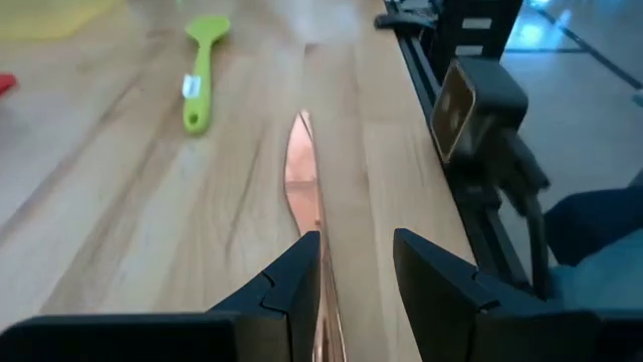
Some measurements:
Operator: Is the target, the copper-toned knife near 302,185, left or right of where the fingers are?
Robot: left
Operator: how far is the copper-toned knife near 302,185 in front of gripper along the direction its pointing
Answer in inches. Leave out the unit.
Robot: 2.8
